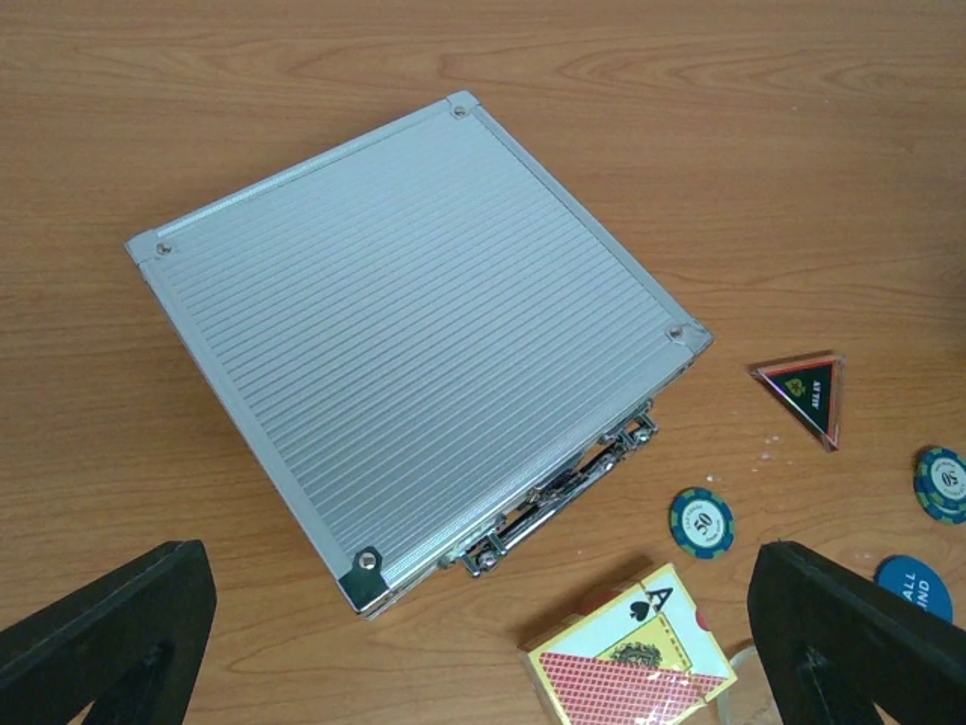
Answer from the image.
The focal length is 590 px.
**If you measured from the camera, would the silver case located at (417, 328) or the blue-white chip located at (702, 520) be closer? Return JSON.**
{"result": "silver case"}

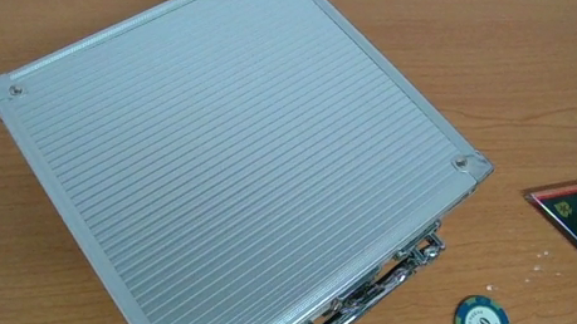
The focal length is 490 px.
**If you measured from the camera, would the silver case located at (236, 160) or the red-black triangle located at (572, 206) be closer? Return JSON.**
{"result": "silver case"}

